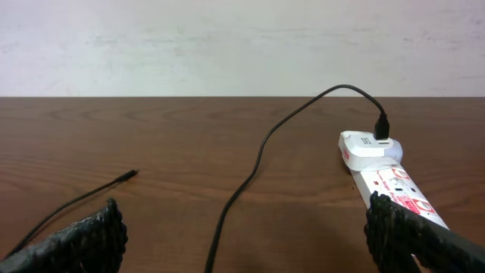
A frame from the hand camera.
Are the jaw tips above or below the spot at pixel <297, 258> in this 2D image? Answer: above
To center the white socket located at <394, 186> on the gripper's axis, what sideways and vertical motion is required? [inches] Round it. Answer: 7 right, 4 down
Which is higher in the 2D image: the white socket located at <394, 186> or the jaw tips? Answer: the white socket located at <394, 186>
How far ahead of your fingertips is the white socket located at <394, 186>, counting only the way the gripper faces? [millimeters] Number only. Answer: 174
